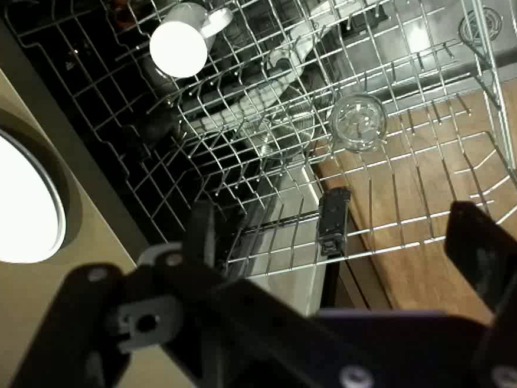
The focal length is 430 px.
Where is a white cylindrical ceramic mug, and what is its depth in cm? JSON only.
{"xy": [185, 34], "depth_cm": 59.5}
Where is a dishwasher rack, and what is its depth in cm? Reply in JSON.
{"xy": [85, 16], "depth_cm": 70.9}
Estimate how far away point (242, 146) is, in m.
0.81
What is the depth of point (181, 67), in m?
0.62
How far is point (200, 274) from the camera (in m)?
0.11
